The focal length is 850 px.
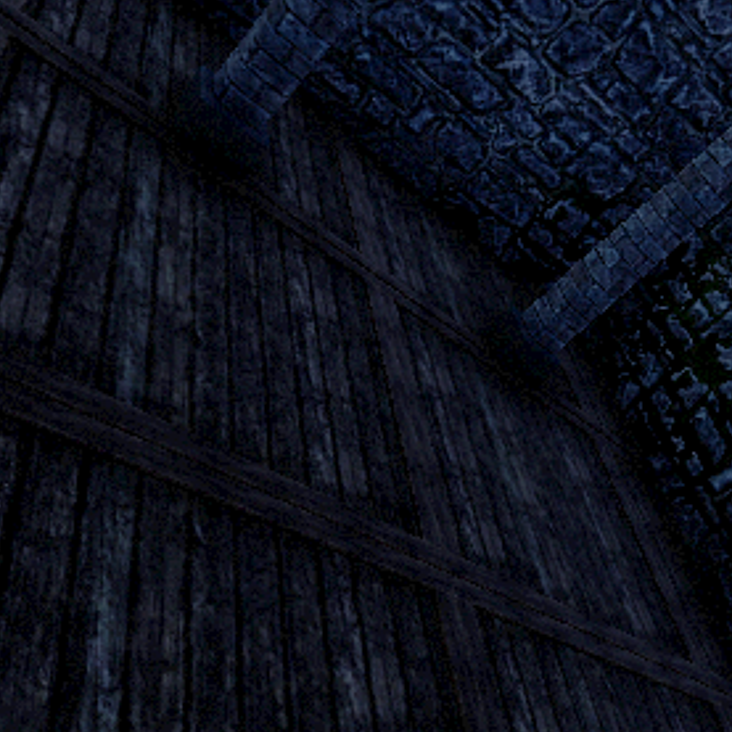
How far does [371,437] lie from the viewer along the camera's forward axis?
5.23 m

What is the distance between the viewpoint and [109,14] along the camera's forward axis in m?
6.84

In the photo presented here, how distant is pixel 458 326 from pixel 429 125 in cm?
279

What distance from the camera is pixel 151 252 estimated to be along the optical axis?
4977mm

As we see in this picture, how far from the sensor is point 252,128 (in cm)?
621

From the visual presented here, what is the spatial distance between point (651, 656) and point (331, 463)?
293 centimetres

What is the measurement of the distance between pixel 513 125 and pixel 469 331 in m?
2.94

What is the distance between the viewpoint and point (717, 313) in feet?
30.7

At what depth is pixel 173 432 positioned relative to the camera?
3964mm

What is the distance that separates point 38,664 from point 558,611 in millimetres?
3434

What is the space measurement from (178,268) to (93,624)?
249 cm

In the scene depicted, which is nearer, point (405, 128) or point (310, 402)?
point (310, 402)

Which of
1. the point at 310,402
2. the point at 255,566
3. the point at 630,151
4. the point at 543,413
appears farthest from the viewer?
the point at 630,151

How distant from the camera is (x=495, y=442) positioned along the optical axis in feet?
21.3

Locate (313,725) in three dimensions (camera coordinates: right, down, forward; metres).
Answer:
(-0.20, 1.44, 3.31)

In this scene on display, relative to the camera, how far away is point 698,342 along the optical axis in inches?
369

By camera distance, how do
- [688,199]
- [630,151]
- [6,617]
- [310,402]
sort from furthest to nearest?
[630,151]
[688,199]
[310,402]
[6,617]

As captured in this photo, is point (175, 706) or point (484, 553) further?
point (484, 553)

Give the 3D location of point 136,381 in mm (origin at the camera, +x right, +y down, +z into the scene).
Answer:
(-1014, 97, 4096)

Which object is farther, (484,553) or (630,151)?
(630,151)

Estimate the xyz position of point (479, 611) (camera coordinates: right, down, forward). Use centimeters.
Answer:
(66, 142, 469)

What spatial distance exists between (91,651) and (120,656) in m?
0.10

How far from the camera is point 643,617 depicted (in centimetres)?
622
